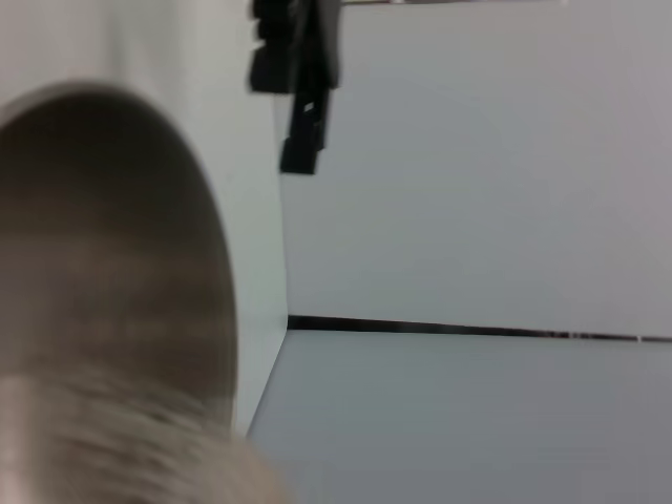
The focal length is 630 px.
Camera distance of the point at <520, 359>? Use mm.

~807 mm.

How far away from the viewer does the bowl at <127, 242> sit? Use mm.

~251 mm.

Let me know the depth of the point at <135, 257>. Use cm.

~25.6 cm.

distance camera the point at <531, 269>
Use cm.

~81.7 cm.

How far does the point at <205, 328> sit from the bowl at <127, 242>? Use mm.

~53 mm.

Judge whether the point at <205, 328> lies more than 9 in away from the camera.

Yes.

